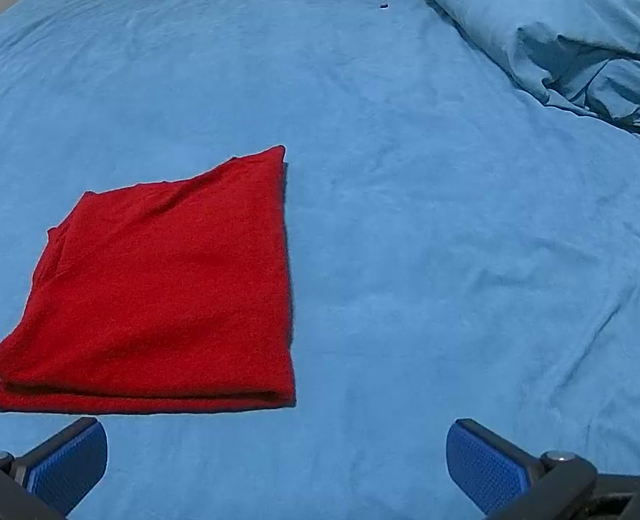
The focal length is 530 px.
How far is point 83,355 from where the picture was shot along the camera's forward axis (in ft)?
0.975

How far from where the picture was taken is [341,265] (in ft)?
1.371

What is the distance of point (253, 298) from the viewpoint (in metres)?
0.350

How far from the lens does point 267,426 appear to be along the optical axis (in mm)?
303

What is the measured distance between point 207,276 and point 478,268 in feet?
0.697

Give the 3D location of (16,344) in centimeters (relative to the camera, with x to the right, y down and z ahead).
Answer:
(-19.2, 5.1, 29.6)

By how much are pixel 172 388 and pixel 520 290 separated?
0.888ft

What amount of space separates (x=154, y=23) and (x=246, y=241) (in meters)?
0.804

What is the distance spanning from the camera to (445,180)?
53.0cm

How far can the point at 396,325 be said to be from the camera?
0.369 meters

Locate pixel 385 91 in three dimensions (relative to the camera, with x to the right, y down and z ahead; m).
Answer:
(0.091, -0.231, 0.698)

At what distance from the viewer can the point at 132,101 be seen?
0.692 m

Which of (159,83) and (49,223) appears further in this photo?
(159,83)

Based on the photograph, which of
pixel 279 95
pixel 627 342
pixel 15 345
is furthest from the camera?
pixel 279 95

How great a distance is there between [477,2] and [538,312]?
593 millimetres

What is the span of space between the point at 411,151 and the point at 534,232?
177 mm

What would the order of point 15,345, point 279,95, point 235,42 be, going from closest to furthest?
point 15,345 < point 279,95 < point 235,42

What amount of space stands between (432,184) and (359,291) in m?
0.179

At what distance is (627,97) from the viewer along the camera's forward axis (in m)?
0.635

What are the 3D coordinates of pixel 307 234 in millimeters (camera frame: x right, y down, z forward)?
(-10, -22, 448)

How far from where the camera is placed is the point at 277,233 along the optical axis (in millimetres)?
403

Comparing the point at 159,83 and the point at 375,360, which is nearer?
the point at 375,360

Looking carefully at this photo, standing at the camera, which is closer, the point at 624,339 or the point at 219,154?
the point at 624,339
